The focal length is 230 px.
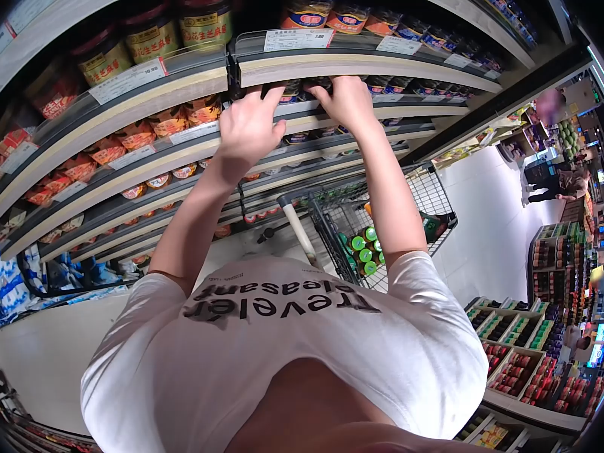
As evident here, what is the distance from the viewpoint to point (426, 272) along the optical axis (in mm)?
318

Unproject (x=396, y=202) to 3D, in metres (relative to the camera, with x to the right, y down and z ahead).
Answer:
(0.155, -0.040, 0.360)

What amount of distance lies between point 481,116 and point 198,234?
3.129ft

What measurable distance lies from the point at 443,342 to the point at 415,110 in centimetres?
57.4

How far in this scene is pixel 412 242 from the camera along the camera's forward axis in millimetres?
368

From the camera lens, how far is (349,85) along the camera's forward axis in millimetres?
309

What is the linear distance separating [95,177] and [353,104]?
0.483 metres

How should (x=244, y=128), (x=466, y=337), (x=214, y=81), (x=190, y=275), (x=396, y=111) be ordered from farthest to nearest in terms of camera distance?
(x=396, y=111) → (x=190, y=275) → (x=244, y=128) → (x=214, y=81) → (x=466, y=337)

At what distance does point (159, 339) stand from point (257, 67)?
0.318 m

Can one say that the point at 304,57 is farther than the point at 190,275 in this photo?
No

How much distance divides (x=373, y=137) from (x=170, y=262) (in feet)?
1.226

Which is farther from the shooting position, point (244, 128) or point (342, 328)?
point (244, 128)

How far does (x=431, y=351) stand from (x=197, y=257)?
356mm

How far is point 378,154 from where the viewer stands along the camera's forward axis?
34.6 centimetres

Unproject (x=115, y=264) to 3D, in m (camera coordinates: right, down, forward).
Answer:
(-0.967, 0.196, 0.907)

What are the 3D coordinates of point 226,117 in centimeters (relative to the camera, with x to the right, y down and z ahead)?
(-11.2, -16.5, 30.9)

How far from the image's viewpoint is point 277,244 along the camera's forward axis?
1.433m

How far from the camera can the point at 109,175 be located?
0.323 m

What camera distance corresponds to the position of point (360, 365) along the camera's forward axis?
7.30 inches

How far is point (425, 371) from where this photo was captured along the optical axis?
0.580 feet

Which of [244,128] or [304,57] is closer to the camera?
[304,57]

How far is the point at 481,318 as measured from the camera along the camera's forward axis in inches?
55.43

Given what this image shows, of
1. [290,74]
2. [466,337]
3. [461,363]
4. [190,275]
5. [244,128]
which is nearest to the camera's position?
[461,363]
